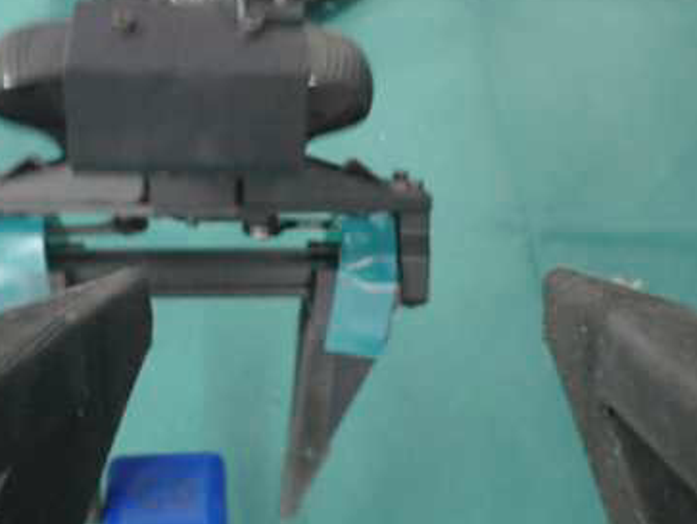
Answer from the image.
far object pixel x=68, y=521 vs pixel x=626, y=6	pixel x=626, y=6
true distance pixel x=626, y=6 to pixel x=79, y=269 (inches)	18.5
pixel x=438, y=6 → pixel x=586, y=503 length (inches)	13.9
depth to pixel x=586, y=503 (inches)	17.0
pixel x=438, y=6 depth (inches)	27.6
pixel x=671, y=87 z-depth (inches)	25.4
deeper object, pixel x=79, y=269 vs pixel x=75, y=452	pixel x=79, y=269
